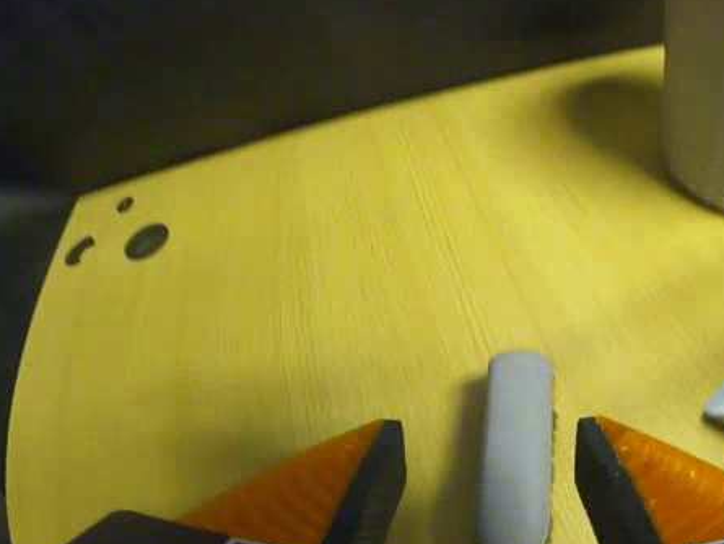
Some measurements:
> Estimate depth: the point at (566, 210).
That's 14.9 in.
> i need the depth for the yellow wood-grain tabletop @ (326, 282)
The camera is 15.4 in from the yellow wood-grain tabletop @ (326, 282).
> Need depth of the point at (127, 469) from the camera.
About 12.8 in from the camera.
> Depth estimate for the point at (679, 417), please.
Estimated at 9.9 in.
